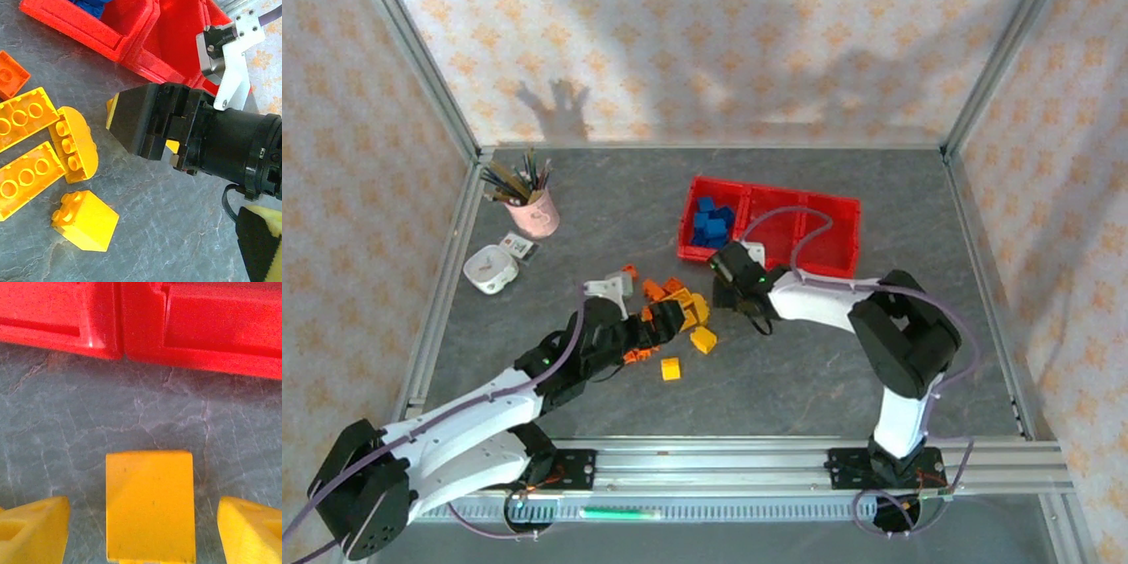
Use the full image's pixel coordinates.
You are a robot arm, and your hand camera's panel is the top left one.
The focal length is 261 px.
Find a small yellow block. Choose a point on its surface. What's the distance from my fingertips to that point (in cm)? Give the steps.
Where the fingertips would meet: at (107, 220), depth ≈ 9.4 cm
Small yellow block: at (87, 219), depth ≈ 20.0 cm
Forward = object depth - fingertip depth = 20.0 - 9.4 = 10.6 cm
Right of the fingertips ≈ -1.4 cm
Down from the fingertips ≈ 3.9 cm
Distance = √(forward² + right² + down²) = √(10.6² + (-1.4)² + 3.9²) = 11.4 cm
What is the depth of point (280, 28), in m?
0.685
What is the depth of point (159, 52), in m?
0.408
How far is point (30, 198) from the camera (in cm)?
19.4
